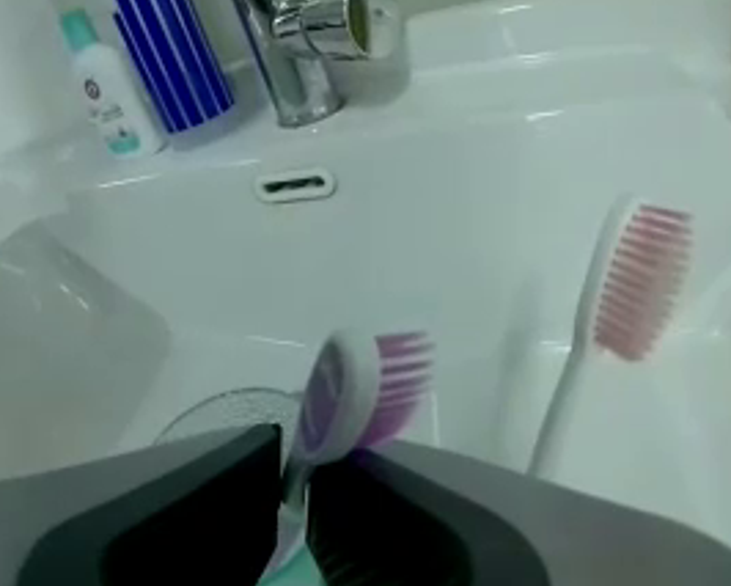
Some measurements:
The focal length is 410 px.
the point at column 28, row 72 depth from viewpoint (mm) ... 350
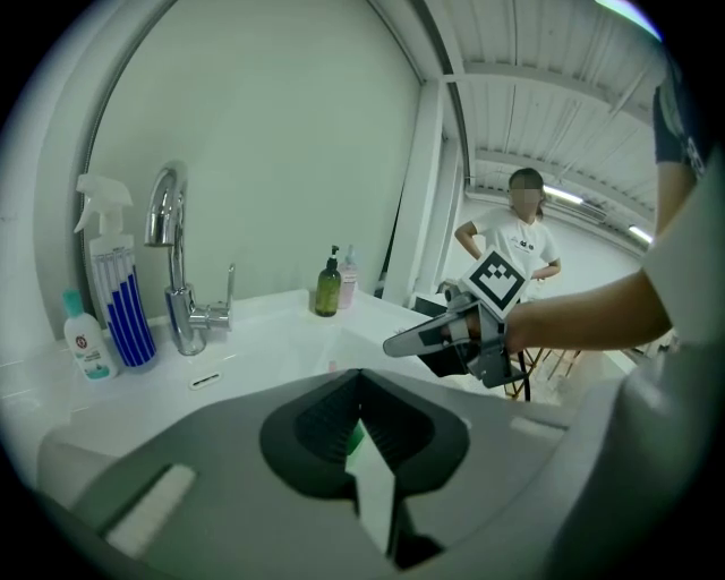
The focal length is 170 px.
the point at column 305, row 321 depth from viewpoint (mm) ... 398
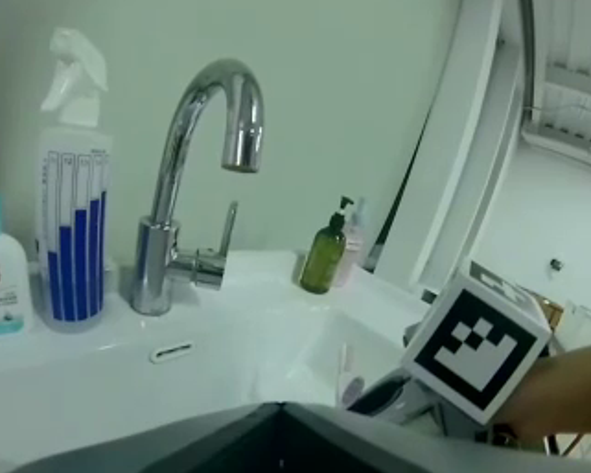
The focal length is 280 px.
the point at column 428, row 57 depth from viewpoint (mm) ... 1096
